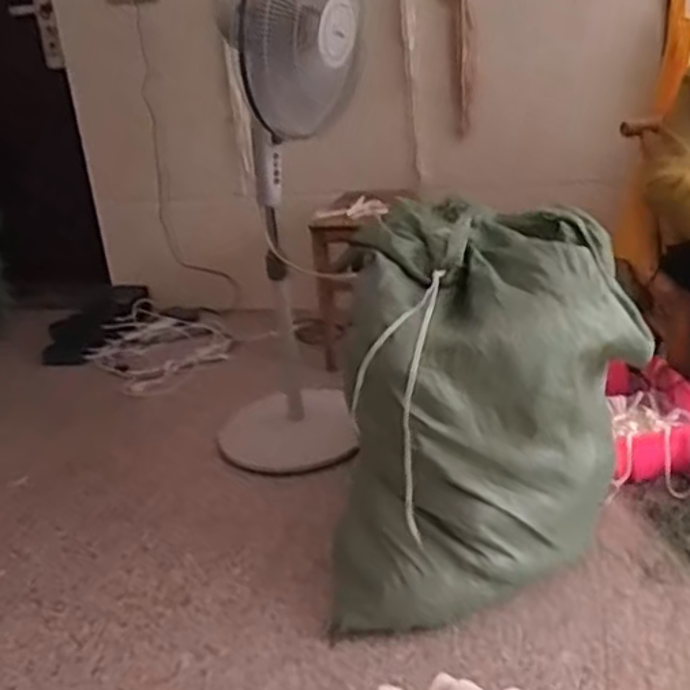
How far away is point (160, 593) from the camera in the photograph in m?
1.464

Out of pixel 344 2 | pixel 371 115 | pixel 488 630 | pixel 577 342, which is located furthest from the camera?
pixel 371 115

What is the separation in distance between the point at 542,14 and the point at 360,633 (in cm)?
169.3

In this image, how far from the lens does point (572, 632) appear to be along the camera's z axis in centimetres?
134.4

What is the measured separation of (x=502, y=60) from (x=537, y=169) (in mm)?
337

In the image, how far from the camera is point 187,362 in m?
2.198

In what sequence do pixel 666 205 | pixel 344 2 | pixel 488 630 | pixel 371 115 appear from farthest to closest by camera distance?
pixel 371 115 > pixel 666 205 > pixel 344 2 > pixel 488 630

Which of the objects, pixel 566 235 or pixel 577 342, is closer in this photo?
pixel 577 342

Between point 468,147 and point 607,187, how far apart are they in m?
0.462

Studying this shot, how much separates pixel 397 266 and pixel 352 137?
946mm

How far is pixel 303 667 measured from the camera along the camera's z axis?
134.9cm

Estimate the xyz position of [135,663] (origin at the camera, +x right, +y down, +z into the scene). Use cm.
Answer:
(-33.5, 50.9, 135.9)

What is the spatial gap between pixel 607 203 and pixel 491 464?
58.32 inches

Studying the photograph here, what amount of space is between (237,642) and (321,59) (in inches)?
40.96

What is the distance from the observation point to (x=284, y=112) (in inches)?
59.75

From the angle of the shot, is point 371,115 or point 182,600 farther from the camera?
point 371,115

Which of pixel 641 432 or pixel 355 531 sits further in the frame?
pixel 641 432

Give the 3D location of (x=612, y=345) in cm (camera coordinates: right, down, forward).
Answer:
(41.5, 0.1, 127.6)

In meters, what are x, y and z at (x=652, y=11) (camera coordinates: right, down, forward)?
(0.839, -0.909, 2.210)

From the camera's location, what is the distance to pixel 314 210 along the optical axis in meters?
2.077

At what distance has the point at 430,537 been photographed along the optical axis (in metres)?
1.309

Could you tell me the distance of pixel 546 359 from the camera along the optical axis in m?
1.221

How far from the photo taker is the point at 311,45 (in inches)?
59.00
